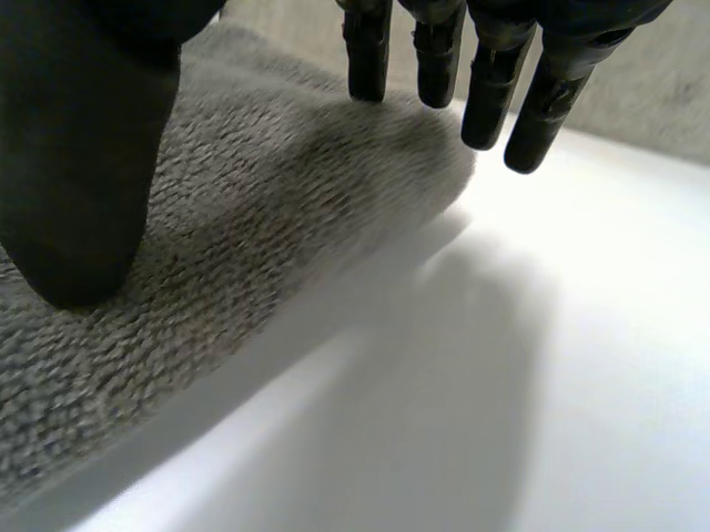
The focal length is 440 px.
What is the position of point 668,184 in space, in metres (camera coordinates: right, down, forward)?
(0.331, -0.081, 0.452)

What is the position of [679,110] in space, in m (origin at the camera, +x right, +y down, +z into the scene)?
(0.392, -0.182, 0.517)

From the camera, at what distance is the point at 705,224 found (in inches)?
15.07

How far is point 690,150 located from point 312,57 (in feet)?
1.926

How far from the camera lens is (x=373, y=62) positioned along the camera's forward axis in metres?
0.290

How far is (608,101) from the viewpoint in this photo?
1.815 feet

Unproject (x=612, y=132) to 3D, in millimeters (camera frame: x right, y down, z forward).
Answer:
(339, -169, 561)

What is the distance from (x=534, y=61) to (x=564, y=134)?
11.8cm

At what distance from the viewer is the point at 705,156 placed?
1.699ft

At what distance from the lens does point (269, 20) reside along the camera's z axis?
0.795 meters

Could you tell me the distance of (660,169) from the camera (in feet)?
1.618

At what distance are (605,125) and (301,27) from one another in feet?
1.703

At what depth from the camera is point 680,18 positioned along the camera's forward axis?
0.488 metres

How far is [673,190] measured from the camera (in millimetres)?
442

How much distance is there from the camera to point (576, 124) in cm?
58.1
